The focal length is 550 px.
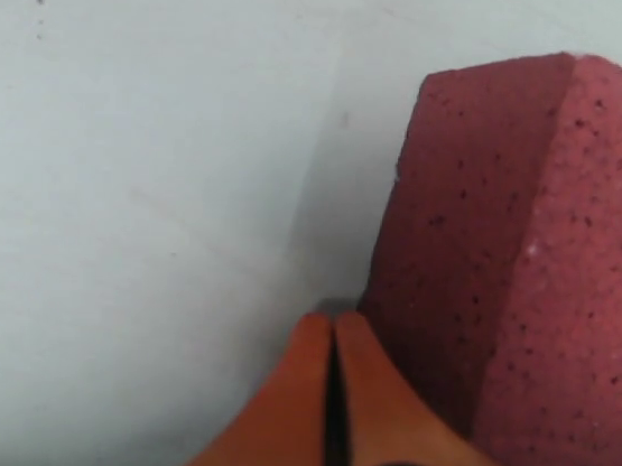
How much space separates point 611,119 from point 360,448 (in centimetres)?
6.8

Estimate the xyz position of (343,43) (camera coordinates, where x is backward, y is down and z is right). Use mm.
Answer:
(-126, -44, 8)

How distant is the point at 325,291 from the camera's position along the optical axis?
0.441ft

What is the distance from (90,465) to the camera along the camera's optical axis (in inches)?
4.73

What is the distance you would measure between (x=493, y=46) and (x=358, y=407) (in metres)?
0.10

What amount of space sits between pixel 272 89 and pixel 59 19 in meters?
0.04

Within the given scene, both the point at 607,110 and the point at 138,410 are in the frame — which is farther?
the point at 138,410

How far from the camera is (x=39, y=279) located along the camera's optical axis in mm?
110

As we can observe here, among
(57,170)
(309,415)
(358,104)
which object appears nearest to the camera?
(309,415)

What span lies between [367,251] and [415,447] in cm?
7.0

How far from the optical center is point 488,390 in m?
0.09

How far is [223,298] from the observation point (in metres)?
0.12

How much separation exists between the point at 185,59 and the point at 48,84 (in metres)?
0.03

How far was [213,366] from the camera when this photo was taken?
0.13m

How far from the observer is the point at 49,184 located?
108 mm

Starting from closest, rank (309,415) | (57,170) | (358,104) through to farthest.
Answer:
(309,415) < (57,170) < (358,104)

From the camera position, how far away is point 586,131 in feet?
0.30

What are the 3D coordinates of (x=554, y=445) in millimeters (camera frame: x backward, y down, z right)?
(-99, 37, 43)

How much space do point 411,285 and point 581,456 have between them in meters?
0.04

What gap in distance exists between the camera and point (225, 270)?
124mm

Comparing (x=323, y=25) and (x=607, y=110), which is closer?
(x=607, y=110)

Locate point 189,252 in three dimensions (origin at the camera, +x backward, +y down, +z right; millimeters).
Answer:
(-120, 4, -26)

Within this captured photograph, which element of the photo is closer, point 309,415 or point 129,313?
point 309,415
